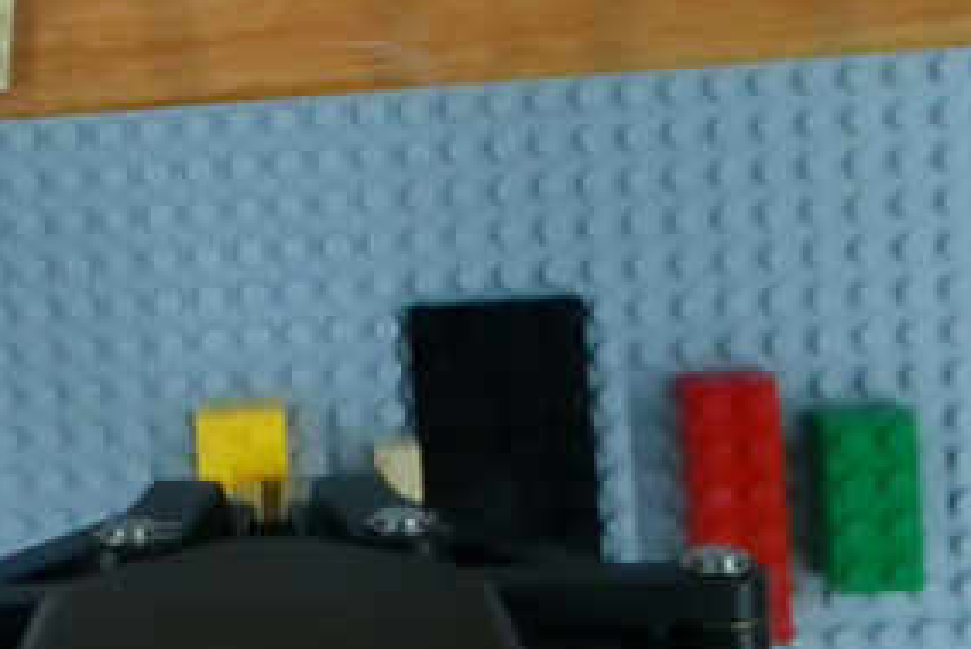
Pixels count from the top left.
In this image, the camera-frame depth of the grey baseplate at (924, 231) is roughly 285 mm.
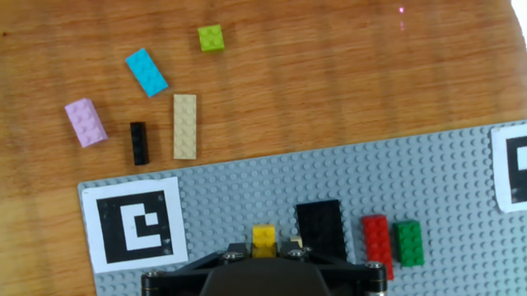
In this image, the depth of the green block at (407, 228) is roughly 275 mm.
